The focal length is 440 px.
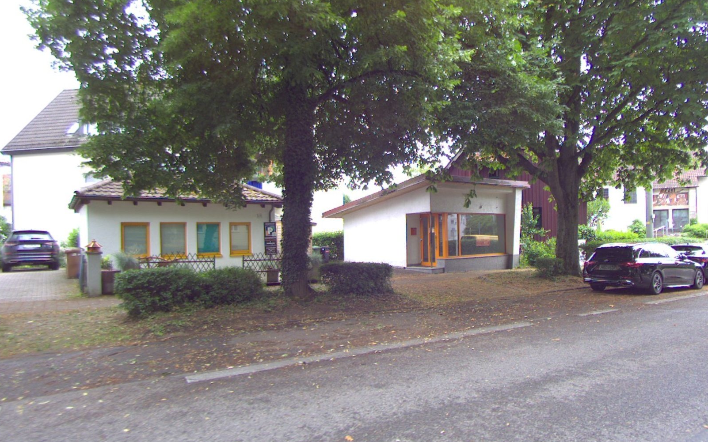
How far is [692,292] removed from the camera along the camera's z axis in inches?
440

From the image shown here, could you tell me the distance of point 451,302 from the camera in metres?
9.85

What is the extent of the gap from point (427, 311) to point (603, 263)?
22.2ft

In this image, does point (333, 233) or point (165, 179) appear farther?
point (333, 233)

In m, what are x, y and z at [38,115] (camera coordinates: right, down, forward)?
(-20.08, -6.44, 28.85)

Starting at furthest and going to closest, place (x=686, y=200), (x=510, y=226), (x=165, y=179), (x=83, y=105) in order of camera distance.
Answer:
(x=686, y=200), (x=510, y=226), (x=165, y=179), (x=83, y=105)

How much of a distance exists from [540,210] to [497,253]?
645 centimetres

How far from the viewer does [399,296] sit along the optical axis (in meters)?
10.0

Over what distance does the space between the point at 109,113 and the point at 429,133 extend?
6.05 metres

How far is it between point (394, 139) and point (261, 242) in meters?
9.60

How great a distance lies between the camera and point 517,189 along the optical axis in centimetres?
2102

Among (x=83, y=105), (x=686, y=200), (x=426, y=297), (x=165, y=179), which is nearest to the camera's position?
(x=83, y=105)

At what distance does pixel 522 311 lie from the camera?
842 centimetres

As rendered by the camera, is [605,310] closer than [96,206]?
Yes

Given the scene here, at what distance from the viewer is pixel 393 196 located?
20086 millimetres

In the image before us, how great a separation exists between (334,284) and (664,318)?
647cm

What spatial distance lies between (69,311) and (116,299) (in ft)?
4.24

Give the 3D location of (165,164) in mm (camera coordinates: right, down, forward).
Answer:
(-4090, -1185, 9709)

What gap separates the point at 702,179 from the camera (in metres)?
52.8

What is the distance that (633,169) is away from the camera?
1649 centimetres

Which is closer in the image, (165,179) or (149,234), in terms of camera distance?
(165,179)

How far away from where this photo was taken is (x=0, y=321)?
7434 mm

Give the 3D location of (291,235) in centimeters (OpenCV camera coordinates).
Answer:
(-129, 29, 918)
